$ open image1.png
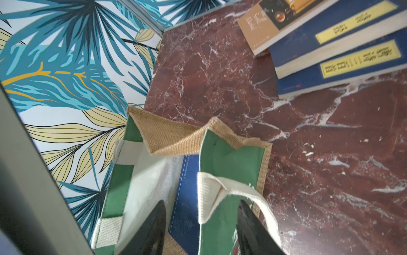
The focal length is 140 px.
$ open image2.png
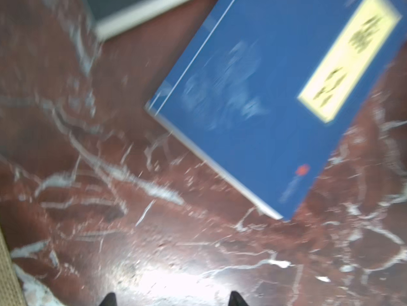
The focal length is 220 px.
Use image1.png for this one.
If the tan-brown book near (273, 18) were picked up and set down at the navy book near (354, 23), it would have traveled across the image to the right.
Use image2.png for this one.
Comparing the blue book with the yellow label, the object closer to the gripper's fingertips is the blue book.
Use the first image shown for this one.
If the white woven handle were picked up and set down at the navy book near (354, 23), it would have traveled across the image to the right.
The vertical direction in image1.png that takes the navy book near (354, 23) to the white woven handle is down.
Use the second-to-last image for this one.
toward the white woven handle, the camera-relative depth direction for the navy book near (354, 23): closer
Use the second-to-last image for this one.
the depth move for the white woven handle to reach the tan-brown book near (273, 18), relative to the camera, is farther
